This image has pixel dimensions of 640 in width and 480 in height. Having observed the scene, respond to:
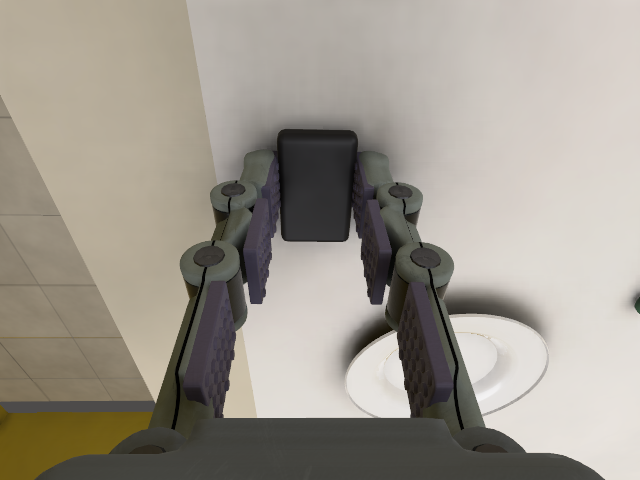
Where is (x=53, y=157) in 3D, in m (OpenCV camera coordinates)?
(-0.104, -0.032, 0.147)

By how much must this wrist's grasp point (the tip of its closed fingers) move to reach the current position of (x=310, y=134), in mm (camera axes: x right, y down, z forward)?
(-2, -24, -3)

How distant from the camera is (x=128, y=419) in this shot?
186.2cm

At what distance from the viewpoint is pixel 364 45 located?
0.12m

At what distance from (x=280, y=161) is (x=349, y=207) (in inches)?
1.34

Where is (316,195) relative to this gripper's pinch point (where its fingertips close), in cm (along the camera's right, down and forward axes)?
(0.0, -0.3, 1.0)

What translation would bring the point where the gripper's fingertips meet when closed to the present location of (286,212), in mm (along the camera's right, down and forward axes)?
(-12, 3, 15)

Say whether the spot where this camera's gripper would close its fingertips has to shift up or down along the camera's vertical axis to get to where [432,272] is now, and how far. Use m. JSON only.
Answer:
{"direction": "down", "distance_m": 0.023}

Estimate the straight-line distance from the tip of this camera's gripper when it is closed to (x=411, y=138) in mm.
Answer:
44

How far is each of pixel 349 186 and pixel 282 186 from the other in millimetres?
26

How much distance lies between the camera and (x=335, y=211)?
155mm

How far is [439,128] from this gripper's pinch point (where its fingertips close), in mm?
54

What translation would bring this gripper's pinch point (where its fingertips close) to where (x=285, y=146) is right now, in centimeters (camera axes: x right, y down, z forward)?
(-1.1, -1.9, -0.3)

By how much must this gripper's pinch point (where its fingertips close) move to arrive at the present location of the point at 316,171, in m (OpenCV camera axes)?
(0.000, -0.011, 0.004)

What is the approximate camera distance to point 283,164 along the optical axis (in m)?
0.14

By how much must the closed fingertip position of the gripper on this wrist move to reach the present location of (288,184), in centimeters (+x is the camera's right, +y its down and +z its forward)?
(-1.1, -0.7, 0.7)

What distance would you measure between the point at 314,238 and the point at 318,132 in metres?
0.05

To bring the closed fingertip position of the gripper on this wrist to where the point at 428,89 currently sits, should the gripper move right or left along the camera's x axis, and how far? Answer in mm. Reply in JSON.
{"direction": "right", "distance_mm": 40}

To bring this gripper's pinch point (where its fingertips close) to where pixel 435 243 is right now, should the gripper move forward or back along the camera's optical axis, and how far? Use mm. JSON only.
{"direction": "forward", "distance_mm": 39}

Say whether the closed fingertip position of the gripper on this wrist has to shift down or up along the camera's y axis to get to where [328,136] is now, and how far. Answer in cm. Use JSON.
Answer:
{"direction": "up", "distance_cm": 2.3}
